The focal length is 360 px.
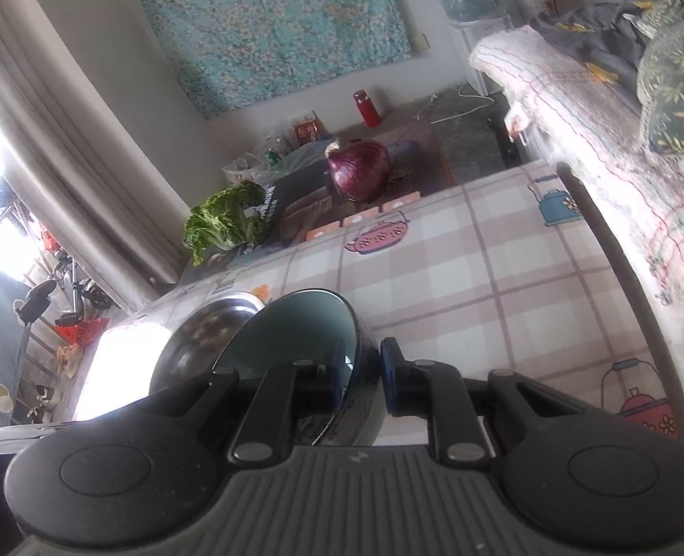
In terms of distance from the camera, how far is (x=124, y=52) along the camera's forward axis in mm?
1339

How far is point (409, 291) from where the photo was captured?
1.038ft

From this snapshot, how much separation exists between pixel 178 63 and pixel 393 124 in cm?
126.1

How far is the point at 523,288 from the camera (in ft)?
0.851

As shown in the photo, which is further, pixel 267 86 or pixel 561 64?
pixel 267 86

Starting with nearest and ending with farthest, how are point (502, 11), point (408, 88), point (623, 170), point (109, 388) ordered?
point (623, 170), point (109, 388), point (502, 11), point (408, 88)

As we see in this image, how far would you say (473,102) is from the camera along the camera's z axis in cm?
146.9

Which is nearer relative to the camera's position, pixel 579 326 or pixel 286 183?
pixel 579 326

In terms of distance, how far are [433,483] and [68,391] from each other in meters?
2.401

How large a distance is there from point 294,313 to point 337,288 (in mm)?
166

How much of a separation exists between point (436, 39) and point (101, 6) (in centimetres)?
180.2

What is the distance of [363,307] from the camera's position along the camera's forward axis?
0.330 metres

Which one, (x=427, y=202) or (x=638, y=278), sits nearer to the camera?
(x=638, y=278)

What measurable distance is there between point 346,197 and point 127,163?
147.3 cm

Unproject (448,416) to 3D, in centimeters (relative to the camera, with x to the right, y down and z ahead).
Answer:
(2.2, 2.9, 6.9)

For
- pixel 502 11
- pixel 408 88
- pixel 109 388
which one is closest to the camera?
pixel 109 388

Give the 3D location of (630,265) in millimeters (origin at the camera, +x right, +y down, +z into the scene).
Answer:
(230, -8, 223)

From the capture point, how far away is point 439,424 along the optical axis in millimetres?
66

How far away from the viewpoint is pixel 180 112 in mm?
1700

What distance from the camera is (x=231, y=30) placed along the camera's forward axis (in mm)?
1487

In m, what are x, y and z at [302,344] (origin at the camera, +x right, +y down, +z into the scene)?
(-0.022, 0.037, 0.198)

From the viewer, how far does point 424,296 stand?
0.305 meters

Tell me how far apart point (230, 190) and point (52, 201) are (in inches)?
49.31
